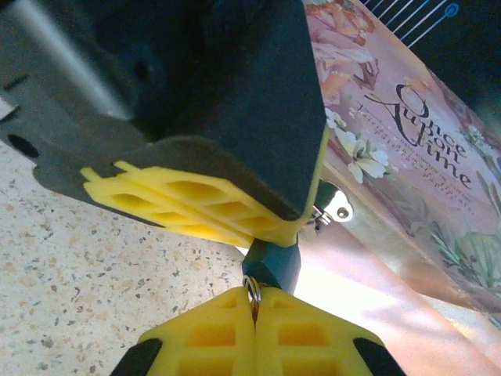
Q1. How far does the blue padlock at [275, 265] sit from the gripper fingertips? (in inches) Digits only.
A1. 0.5

